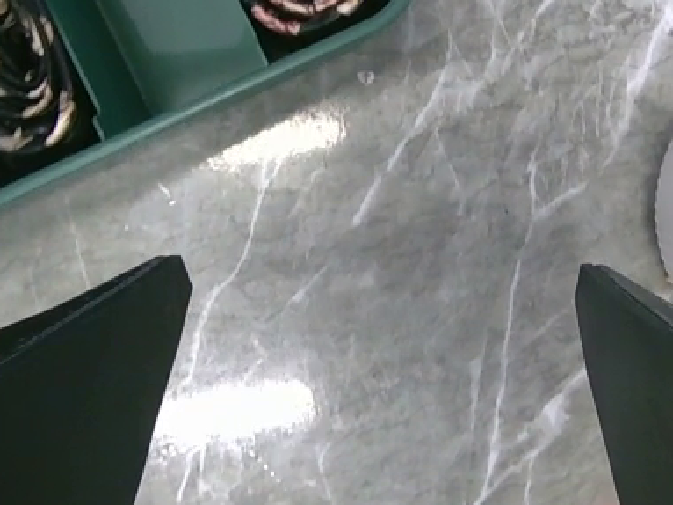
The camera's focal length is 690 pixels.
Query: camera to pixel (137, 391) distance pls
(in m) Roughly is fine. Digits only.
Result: 0.13
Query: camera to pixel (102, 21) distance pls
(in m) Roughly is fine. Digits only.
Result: 0.29
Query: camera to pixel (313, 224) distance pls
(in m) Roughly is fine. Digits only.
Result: 0.32
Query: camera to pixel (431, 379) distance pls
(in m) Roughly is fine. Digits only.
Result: 0.32
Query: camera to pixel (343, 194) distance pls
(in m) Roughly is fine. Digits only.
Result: 0.31
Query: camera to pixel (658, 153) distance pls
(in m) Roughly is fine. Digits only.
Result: 0.31
